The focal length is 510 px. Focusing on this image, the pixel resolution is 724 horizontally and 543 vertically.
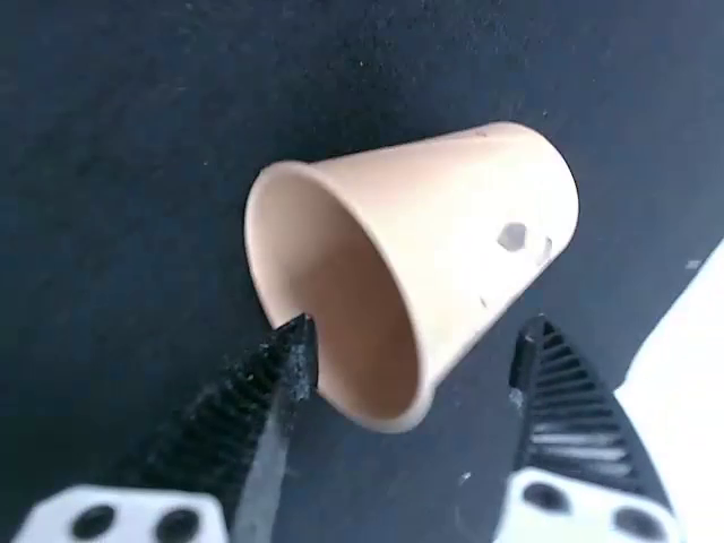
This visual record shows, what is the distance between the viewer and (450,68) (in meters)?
0.186

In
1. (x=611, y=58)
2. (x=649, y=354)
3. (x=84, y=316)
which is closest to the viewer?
(x=84, y=316)

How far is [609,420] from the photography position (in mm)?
94

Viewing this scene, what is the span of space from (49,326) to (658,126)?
0.328 metres

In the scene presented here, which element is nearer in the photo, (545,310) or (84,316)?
(84,316)

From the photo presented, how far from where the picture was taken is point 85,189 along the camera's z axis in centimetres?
13.0

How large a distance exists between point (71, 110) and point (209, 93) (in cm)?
3.4

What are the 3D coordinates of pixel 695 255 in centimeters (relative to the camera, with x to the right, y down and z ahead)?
(29.1, -1.5, 45.8)

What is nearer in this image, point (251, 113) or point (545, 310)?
point (251, 113)

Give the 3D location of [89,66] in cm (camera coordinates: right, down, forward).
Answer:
(-6.5, -4.8, 12.0)

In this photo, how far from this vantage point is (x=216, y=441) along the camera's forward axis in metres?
0.093

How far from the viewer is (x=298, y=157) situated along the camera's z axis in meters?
0.163

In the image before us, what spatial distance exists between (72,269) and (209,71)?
64mm

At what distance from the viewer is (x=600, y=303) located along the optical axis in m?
0.368

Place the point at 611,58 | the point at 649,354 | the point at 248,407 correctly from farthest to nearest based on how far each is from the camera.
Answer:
1. the point at 649,354
2. the point at 611,58
3. the point at 248,407

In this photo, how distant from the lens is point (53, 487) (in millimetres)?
157

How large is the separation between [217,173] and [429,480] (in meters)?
0.244

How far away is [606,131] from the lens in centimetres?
27.3

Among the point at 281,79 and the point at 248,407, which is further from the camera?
the point at 281,79

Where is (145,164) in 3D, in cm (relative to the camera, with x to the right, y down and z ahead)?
(-5.9, -2.9, 13.6)

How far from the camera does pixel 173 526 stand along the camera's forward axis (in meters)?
0.073

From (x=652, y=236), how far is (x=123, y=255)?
36.0 cm
